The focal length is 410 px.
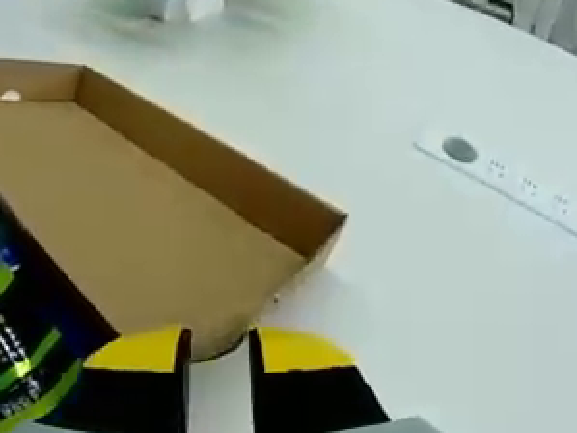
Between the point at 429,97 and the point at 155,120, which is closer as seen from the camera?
the point at 155,120

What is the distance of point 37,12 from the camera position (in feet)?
1.92

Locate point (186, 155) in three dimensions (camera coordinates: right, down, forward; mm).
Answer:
(-79, -47, 307)

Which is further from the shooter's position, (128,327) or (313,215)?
(313,215)

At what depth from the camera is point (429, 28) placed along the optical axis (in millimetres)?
646

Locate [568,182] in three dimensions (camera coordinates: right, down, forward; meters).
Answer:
(0.324, -0.022, 0.387)

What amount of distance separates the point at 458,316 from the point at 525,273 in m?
0.09

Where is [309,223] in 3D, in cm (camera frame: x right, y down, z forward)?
(1.4, 0.5, 27.2)

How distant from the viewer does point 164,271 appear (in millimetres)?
201

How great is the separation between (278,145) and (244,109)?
69mm

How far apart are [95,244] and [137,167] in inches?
4.61

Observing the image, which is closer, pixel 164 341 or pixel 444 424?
pixel 164 341

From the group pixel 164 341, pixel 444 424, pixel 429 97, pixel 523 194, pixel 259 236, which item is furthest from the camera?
pixel 429 97

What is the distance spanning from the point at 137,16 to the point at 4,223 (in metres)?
0.50

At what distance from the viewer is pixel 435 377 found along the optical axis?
0.24 metres

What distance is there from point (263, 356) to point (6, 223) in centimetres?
20.5

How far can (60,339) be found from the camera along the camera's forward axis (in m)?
0.16

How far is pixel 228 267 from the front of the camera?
9.09 inches

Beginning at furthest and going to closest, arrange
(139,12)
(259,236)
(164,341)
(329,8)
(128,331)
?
(329,8)
(139,12)
(259,236)
(128,331)
(164,341)

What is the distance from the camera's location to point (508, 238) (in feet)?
1.07

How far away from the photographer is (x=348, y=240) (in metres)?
0.31

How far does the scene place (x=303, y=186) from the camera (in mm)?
344

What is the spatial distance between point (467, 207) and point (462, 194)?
1.8 centimetres
